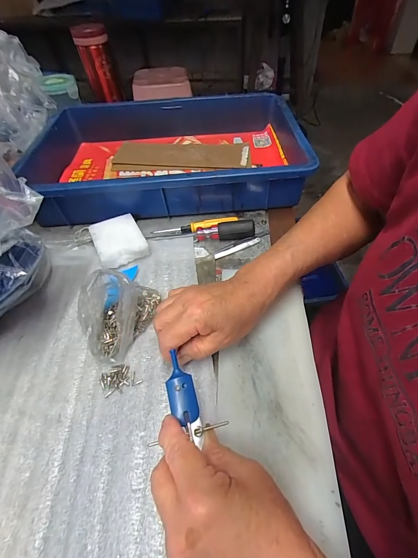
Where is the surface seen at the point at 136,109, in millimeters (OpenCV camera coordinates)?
(-144, -340, 560)

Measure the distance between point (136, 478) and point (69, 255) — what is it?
285mm

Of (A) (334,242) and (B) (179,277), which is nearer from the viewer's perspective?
(A) (334,242)

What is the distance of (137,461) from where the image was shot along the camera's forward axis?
247 millimetres

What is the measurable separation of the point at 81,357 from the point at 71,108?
499 millimetres

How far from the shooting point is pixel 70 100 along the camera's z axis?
559 mm

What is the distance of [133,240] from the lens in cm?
37.6

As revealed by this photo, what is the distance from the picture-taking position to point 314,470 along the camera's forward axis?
227 mm

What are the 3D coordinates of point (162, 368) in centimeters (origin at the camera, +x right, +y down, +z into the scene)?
(-4.4, 8.5, 29.3)

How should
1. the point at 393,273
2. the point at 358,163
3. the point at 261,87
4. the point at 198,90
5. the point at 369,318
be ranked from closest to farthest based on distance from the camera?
the point at 393,273, the point at 369,318, the point at 358,163, the point at 261,87, the point at 198,90

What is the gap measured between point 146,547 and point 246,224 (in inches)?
12.70

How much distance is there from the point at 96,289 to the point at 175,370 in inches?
4.75

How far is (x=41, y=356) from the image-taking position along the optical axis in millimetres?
312

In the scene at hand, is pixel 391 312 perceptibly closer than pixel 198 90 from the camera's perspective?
Yes

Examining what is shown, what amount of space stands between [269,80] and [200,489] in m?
2.534

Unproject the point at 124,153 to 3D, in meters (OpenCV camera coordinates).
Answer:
(-0.162, -0.245, 0.553)

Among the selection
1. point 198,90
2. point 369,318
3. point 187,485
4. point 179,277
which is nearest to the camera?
point 187,485

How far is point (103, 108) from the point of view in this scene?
55.8 cm

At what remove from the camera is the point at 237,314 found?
0.263 m

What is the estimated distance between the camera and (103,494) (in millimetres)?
236

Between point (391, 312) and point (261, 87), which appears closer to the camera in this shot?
point (391, 312)

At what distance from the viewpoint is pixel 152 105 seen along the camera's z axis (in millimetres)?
552

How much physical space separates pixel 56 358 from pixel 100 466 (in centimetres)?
11.4
